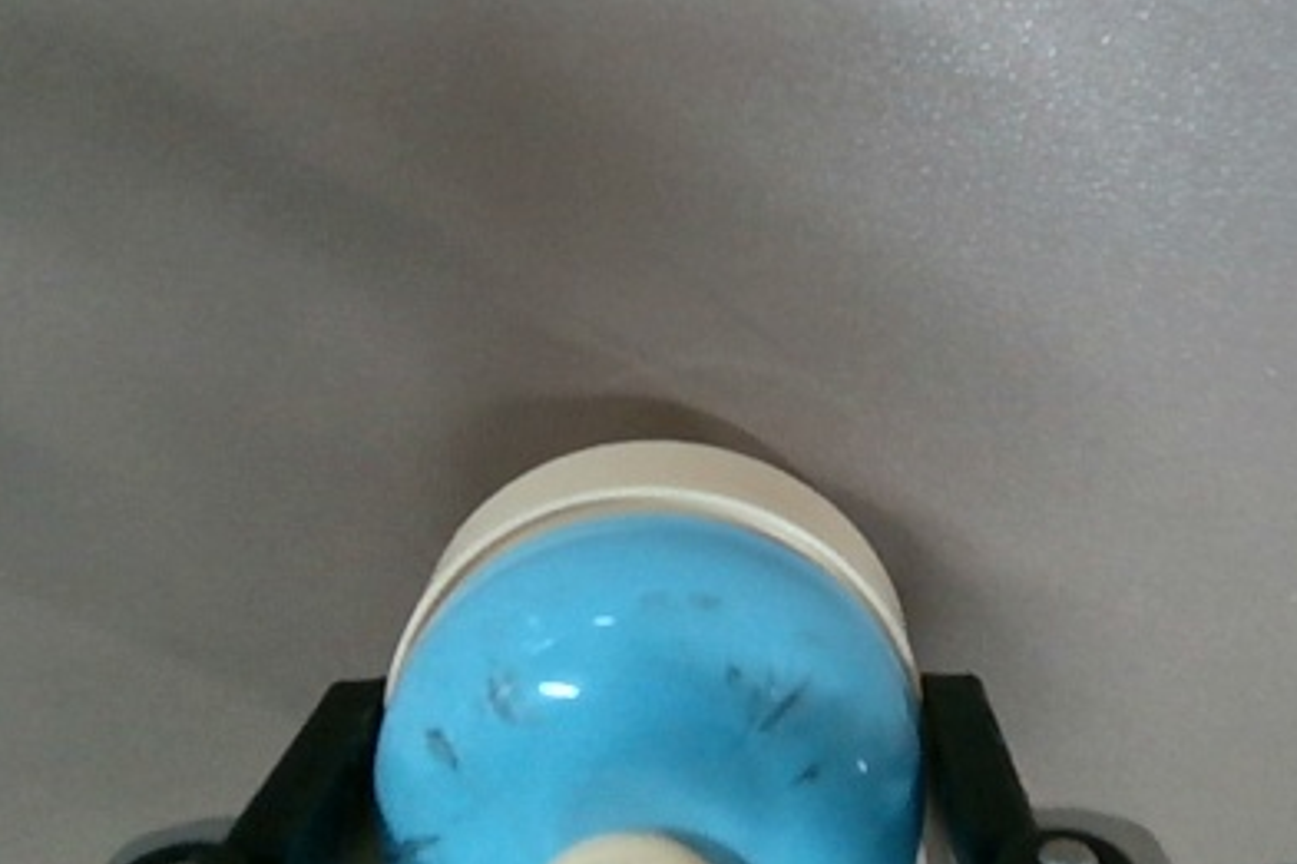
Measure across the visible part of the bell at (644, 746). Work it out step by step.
True size ≈ 5.5 cm
Edge pixels: (378, 746), (921, 746)
Size in pixels = 921 − 378 = 543 px
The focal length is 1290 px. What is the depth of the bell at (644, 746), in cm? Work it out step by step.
Distance = focal length × true size / size in pixels = 1290 × 5.5 / 543 = 13.1 cm
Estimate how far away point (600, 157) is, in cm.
15.7
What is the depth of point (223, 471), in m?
0.163
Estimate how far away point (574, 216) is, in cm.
15.8
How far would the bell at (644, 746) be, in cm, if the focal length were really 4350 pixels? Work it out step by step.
Distance = focal length × true size / size in pixels = 4350 × 5.5 / 543 = 44.1 cm
